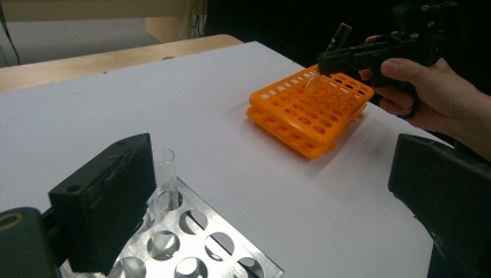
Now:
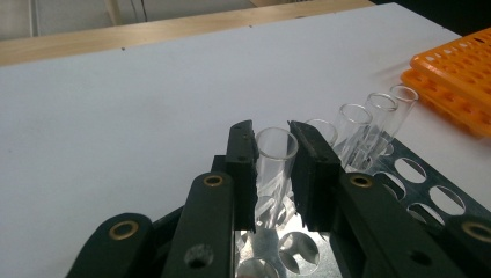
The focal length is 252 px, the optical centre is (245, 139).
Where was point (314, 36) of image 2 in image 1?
[173, 78]
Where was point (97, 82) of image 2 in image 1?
out of view
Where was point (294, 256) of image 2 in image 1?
out of view
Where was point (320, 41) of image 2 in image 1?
[178, 82]
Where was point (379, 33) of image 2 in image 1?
[237, 70]
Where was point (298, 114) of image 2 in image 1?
hidden
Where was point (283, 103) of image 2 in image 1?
hidden
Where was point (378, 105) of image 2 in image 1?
moved
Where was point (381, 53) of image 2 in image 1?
[236, 90]
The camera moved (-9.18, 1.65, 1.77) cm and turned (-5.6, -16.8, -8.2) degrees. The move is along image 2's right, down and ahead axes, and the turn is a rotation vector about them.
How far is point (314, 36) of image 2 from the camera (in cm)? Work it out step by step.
In image 1: (173, 78)
Lens distortion: small
With the camera's turn undone = (173, 78) rotated by (5.6, 16.8, 8.2) degrees = (259, 49)
Parallax in x = 259 - 314 = -55 px
Pixels from centre = 259 - 245 = 14 px
Depth = (focal length * move right - pixels from centre * move ahead) / parallax = (252 * (-9.18) - 14 * 1.77) / (-55) = (-2313.36 - 24.78) / (-55) = -2338.14 / (-55) = 42.5 cm
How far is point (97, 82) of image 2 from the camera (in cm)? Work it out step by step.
In image 1: out of view, so can't triangulate
Depth: about 28.0 cm
